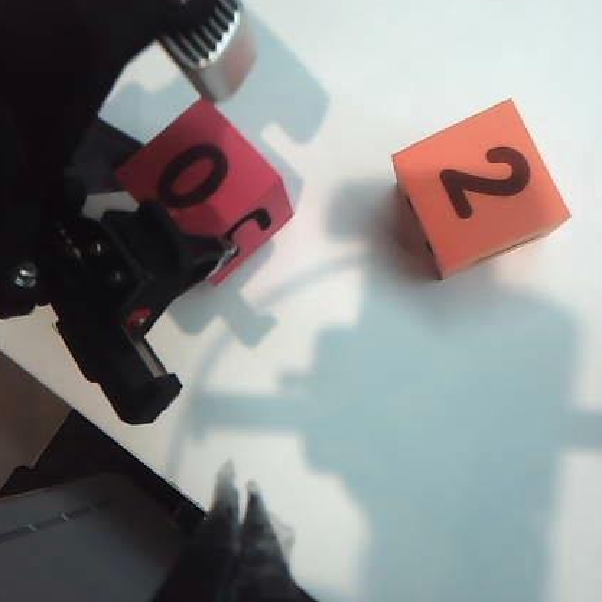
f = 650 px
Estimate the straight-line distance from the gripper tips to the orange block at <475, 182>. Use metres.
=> ~0.185 metres
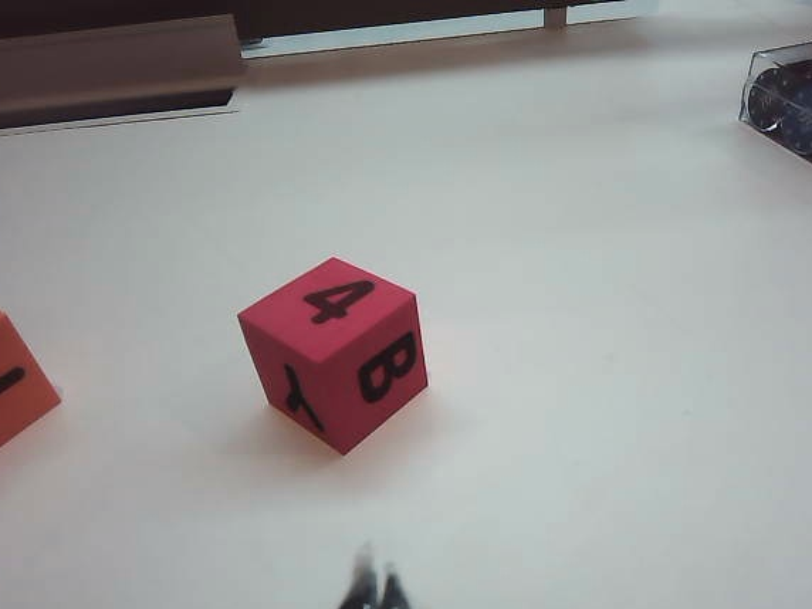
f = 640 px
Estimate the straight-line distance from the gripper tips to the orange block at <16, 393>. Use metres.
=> ~0.252 metres
